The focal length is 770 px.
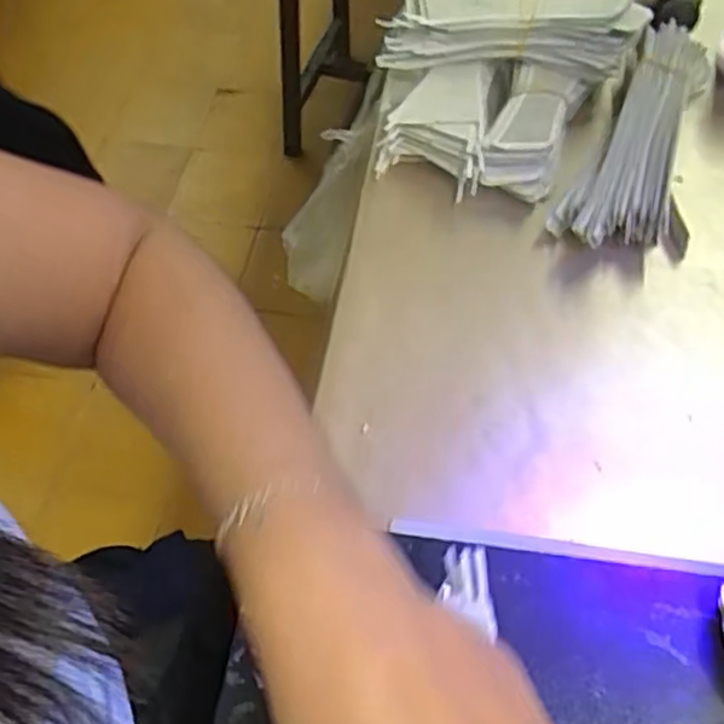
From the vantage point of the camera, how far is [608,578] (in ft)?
1.202

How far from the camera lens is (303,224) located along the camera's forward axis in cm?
72.7

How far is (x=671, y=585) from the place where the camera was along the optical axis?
362mm

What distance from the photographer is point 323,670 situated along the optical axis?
0.211 meters

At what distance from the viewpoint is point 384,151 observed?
0.579 metres

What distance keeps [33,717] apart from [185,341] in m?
0.150

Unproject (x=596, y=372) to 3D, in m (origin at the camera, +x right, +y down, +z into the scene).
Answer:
(0.151, 0.008, 0.484)

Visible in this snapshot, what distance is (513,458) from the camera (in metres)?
0.453

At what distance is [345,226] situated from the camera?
2.316 feet

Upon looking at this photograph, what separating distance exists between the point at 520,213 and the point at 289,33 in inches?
43.45

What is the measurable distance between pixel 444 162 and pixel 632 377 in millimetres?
213

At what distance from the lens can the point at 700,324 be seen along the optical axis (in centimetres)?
49.6

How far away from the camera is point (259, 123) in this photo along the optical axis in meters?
1.710

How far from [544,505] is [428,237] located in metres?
0.219

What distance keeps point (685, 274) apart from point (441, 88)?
22.8 centimetres

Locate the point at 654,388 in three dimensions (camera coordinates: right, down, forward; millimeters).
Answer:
(184, 18, 473)

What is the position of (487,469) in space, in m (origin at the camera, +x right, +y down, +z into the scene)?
(0.076, 0.064, 0.450)

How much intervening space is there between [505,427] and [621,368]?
8.9 centimetres
